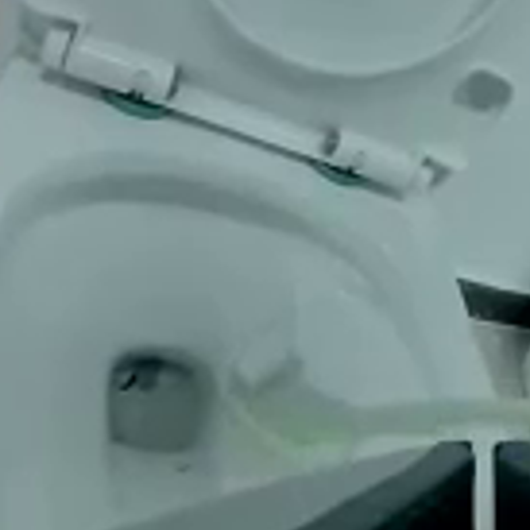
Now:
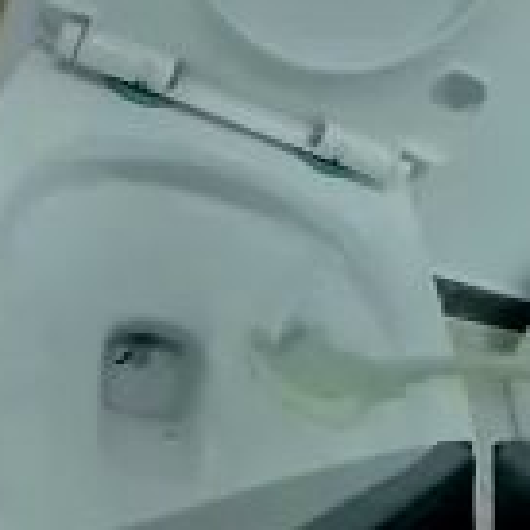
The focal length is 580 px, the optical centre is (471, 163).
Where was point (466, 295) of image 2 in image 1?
[483, 296]
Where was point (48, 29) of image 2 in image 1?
[31, 36]
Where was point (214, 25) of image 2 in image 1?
[216, 26]
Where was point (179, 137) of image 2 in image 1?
[181, 150]
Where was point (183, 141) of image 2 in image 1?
[185, 154]
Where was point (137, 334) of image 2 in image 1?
[142, 359]
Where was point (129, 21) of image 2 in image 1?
[122, 25]
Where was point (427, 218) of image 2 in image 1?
[449, 226]
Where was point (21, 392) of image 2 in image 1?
[20, 443]
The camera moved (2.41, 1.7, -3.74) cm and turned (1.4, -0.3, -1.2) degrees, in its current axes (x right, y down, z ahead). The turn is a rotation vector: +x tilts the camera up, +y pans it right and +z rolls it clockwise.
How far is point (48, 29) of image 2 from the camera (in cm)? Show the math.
In image 1: (31, 36)
Lens distortion: too large to triangulate
Depth by eye ≈ 36.9 cm
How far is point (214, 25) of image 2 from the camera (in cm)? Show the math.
In image 1: (216, 26)
Lens distortion: too large to triangulate
Depth by eye ≈ 41.1 cm
